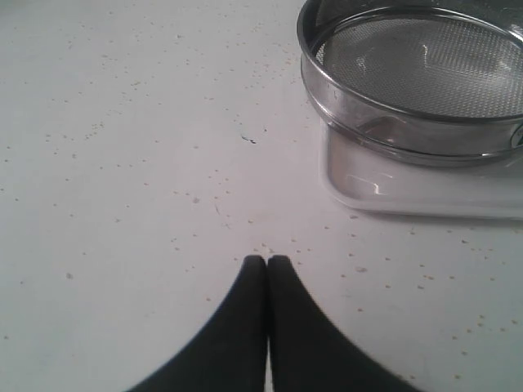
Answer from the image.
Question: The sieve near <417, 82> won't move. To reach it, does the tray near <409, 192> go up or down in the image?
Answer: Up

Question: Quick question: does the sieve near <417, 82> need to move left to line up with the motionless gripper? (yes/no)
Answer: Yes

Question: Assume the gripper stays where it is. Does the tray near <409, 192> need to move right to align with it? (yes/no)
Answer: No

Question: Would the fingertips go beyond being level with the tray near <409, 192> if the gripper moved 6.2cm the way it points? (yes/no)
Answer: No

